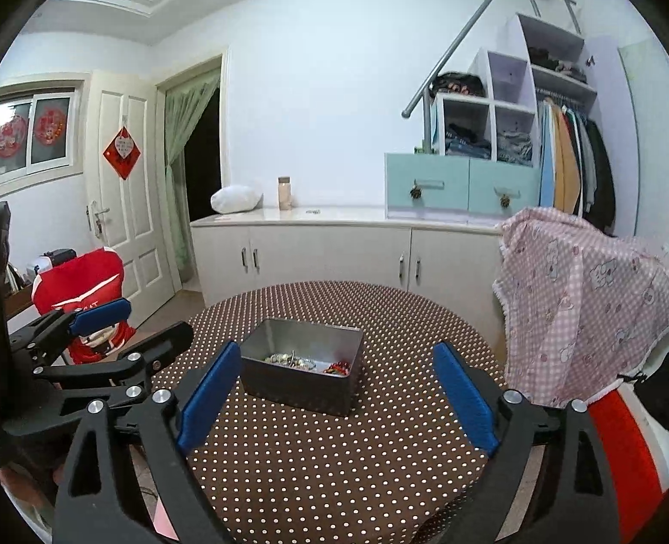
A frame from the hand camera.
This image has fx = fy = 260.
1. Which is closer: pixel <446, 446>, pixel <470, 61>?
pixel <446, 446>
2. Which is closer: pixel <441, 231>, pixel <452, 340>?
pixel <452, 340>
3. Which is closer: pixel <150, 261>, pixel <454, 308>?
pixel <454, 308>
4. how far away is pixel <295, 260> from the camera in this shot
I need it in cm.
120.5 cm
